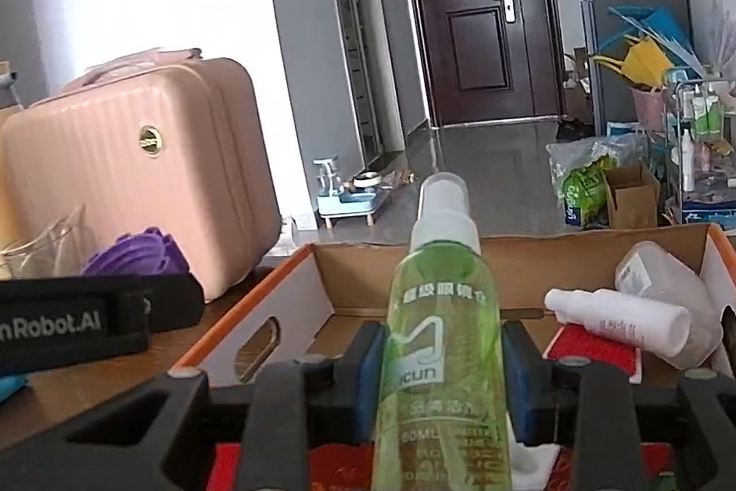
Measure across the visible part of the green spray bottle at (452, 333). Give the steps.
Actual size ≈ 2.6 cm
Edge pixels: (386, 333), (501, 333)
Size in the image = 501 - 386 = 115 px
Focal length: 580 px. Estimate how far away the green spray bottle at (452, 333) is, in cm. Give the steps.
Depth = focal length × actual size / size in the image = 580 × 2.6 / 115 = 13.1 cm
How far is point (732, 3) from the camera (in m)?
1.83
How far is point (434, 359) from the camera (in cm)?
12.0
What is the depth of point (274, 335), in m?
0.42
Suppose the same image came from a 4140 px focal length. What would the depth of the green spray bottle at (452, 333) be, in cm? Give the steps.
Depth = focal length × actual size / size in the image = 4140 × 2.6 / 115 = 93.6 cm
